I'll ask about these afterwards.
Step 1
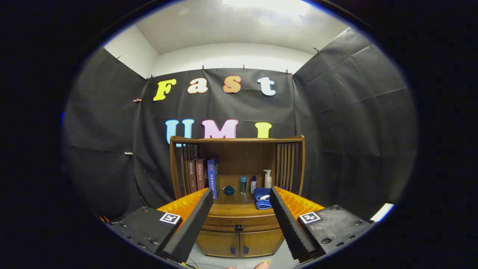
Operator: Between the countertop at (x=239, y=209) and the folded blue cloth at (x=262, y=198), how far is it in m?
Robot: Roughly 0.13 m in a straight line.
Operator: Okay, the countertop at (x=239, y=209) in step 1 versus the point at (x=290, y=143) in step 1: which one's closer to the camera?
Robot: Should be the countertop at (x=239, y=209) in step 1.
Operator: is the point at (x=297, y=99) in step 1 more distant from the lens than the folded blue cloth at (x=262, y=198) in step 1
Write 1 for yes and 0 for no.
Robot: 1
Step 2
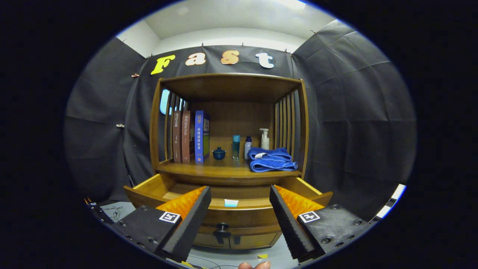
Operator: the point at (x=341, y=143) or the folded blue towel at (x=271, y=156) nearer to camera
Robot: It looks like the folded blue towel at (x=271, y=156) is nearer.
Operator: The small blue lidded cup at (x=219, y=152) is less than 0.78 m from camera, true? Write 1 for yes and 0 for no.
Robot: 1
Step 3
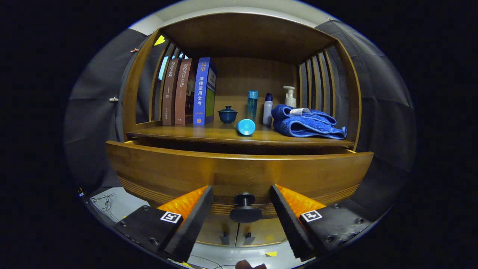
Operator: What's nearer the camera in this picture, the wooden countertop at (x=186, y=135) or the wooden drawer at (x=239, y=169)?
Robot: The wooden drawer.
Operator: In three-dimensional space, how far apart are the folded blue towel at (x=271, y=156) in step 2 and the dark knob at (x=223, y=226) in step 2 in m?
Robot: They're about 0.32 m apart.
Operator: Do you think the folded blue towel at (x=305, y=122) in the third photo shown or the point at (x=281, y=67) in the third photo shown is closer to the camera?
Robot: The folded blue towel at (x=305, y=122) in the third photo shown is nearer the lens.
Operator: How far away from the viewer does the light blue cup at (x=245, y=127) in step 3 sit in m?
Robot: Looks like 0.22 m.
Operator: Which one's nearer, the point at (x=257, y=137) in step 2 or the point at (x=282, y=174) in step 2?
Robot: The nearer one is the point at (x=282, y=174) in step 2.
